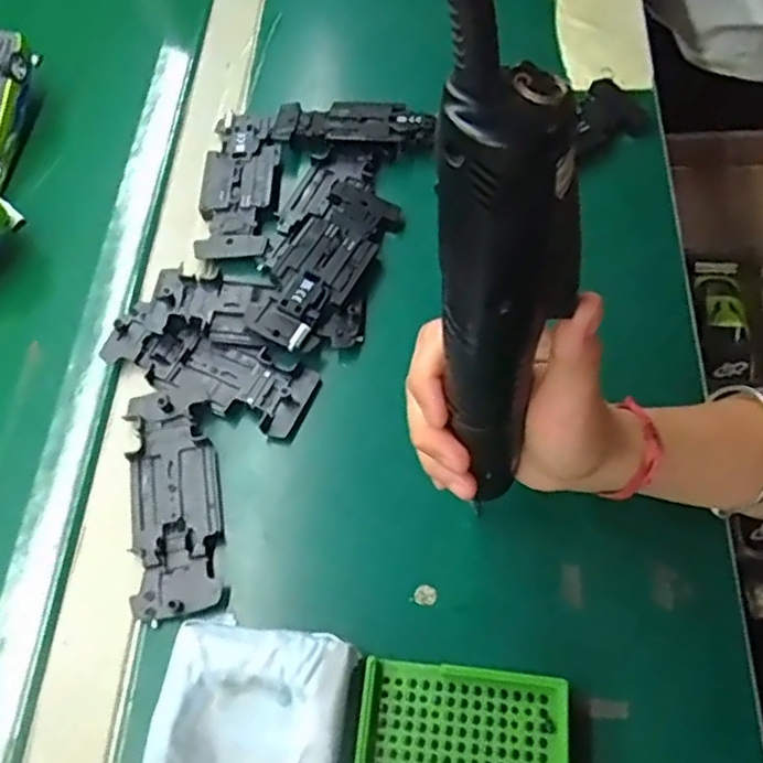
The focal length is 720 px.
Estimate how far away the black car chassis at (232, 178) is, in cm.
48.3
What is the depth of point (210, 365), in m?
0.417
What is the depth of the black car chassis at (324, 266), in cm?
44.8
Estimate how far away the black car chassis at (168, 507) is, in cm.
38.9
